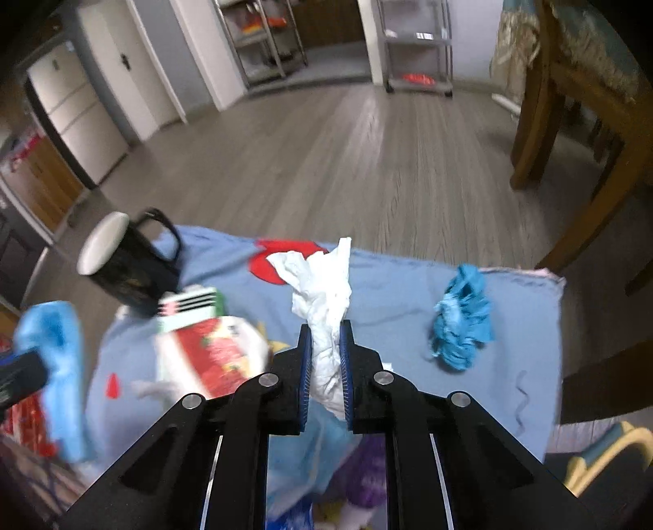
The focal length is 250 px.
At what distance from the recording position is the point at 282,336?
0.210 m

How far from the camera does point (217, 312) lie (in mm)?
214

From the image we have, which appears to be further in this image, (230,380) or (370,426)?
(230,380)

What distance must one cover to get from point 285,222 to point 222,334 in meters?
0.489

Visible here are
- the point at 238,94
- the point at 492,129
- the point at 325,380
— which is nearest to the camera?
the point at 325,380

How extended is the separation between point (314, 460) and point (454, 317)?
0.133 meters

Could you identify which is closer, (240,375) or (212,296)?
(240,375)

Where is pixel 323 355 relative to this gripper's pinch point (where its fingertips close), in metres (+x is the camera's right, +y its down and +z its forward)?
(-0.003, 0.003, -0.020)

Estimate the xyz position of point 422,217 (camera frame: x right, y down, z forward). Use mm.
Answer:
(226, -121, 558)

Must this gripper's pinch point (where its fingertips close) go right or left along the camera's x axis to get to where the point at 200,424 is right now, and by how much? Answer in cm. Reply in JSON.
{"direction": "left", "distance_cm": 3.7}

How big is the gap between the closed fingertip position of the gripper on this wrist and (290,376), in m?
0.050

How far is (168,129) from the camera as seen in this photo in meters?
1.704

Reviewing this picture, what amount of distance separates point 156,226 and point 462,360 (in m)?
1.016

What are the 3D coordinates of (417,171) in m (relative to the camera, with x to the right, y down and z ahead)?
(0.258, -0.278, 0.649)

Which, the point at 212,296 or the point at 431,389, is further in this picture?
the point at 212,296

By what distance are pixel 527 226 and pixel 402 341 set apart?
0.558 metres

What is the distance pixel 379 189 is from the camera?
63.6cm

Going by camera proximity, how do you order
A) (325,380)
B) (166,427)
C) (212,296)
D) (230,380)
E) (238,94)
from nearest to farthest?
(166,427), (325,380), (230,380), (212,296), (238,94)

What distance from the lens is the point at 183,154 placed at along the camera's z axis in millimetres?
1149

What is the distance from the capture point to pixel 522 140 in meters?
0.498

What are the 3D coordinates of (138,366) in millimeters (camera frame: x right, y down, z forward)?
(-226, 117, 220)

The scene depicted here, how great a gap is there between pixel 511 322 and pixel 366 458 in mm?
159

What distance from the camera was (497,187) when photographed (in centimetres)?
56.4

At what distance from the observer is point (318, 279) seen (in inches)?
4.85

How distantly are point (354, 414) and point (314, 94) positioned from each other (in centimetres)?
152.4

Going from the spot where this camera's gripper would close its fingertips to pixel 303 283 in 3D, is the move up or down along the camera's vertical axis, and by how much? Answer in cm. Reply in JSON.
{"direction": "up", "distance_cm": 3.0}

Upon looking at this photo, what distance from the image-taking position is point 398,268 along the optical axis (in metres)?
0.228
